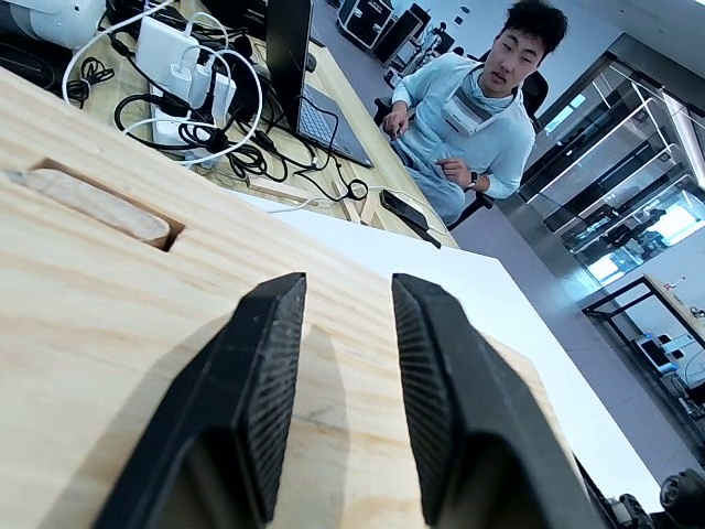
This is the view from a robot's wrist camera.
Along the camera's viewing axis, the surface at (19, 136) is 9.6 centimeters out.
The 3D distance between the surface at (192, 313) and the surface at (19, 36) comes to 51.6 centimeters.
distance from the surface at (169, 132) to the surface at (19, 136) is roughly 37.9 centimeters
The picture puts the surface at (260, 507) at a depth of 6.2 centimeters.
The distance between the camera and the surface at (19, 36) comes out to 36.6 centimeters.
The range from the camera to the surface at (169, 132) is 42.4 centimeters.
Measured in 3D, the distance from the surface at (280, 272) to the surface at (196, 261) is 3.0 centimeters.
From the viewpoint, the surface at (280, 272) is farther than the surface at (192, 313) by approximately 3.0 centimeters.
